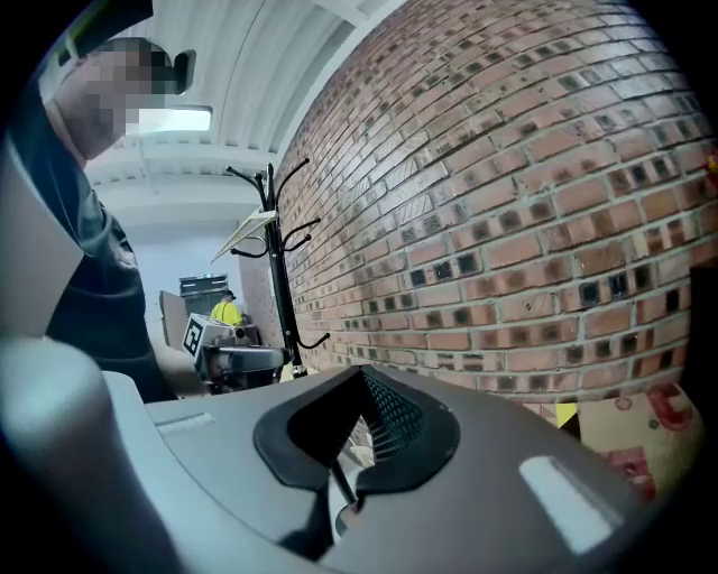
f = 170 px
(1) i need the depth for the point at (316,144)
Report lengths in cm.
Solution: 78.1 cm
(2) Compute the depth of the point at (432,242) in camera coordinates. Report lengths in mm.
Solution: 415 mm
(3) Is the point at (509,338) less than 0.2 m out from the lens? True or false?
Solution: false
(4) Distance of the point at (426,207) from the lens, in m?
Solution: 0.412 m
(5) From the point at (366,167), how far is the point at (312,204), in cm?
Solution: 42.8 cm
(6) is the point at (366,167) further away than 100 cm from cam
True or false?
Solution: false
